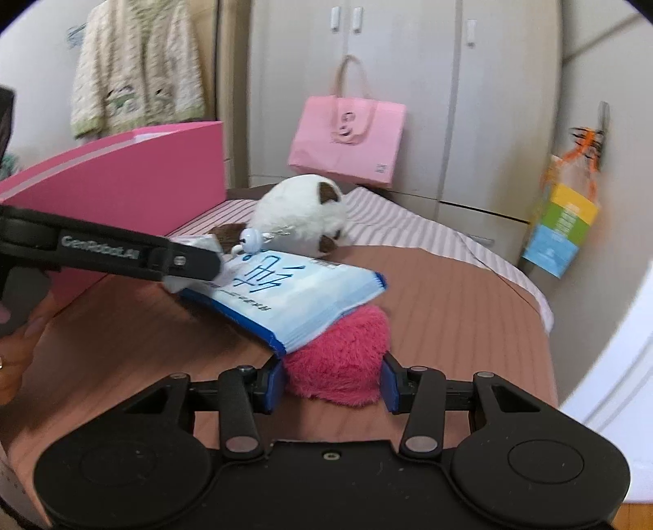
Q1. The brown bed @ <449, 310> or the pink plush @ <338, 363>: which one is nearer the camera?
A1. pink plush

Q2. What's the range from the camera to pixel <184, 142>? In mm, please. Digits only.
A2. 275

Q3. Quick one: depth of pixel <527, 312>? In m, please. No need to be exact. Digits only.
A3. 0.23

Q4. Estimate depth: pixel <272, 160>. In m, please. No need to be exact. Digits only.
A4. 1.03

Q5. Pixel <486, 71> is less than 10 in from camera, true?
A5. no

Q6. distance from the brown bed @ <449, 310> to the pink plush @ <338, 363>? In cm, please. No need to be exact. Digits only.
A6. 14

